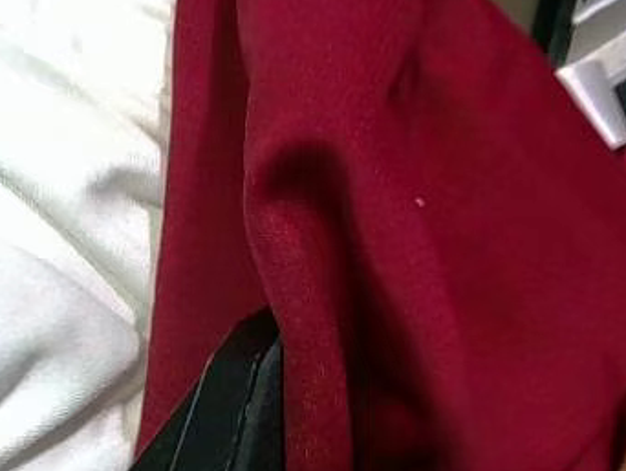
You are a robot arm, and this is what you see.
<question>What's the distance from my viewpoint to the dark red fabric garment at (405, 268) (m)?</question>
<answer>0.097 m</answer>
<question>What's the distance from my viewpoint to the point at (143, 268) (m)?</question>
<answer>0.129 m</answer>
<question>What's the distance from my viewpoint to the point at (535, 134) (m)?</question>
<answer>0.157 m</answer>
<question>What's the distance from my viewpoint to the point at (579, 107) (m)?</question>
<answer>0.177 m</answer>
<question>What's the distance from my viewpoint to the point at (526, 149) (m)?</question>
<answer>0.153 m</answer>
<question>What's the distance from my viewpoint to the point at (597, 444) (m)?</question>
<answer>0.128 m</answer>
